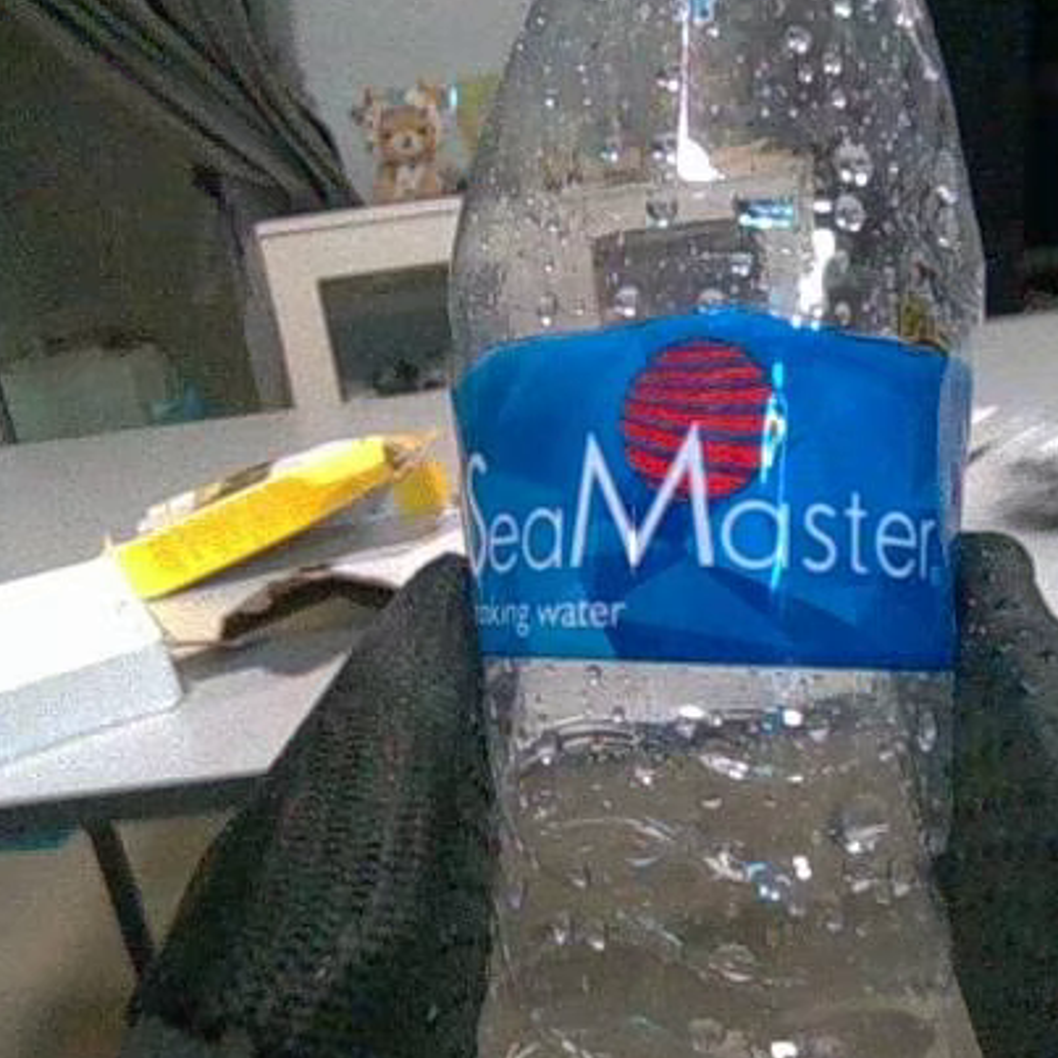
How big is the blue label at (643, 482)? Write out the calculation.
Actual size ≈ 4.0 cm
Edge pixels: (465, 477), (956, 493)
Size in pixels = √((956 − 465)² + (493 − 477)²) = 491 px
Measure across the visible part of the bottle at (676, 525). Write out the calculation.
Actual size ≈ 4.0 cm
Edge pixels: (468, 525), (956, 525)
Size in pixels = 956 − 468 = 488 px
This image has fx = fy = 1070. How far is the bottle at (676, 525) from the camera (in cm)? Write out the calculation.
Depth = focal length × actual size / size in pixels = 1070 × 4.0 / 488 = 8.8 cm
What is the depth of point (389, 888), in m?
0.06
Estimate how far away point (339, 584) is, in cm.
48.4
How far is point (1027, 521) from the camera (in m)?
0.53
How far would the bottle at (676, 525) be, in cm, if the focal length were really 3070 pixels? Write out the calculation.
Depth = focal length × actual size / size in pixels = 3070 × 4.0 / 488 = 25.2 cm
